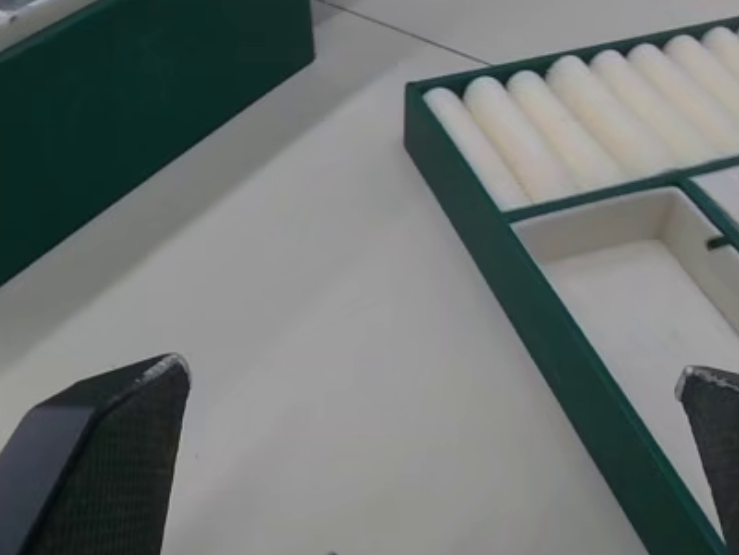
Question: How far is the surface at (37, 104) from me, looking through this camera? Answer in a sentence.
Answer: Seen from the camera, the surface at (37, 104) lies at a depth of 19.1 cm.

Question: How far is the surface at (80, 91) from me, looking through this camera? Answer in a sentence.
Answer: Seen from the camera, the surface at (80, 91) lies at a depth of 20.0 cm.

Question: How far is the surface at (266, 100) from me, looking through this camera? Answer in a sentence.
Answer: Seen from the camera, the surface at (266, 100) lies at a depth of 26.4 cm.

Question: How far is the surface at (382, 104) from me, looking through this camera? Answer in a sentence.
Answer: Seen from the camera, the surface at (382, 104) lies at a depth of 26.2 cm.

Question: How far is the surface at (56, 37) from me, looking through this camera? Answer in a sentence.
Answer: Seen from the camera, the surface at (56, 37) lies at a depth of 18.8 cm.

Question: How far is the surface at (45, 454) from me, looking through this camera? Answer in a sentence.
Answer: Seen from the camera, the surface at (45, 454) lies at a depth of 6.7 cm.

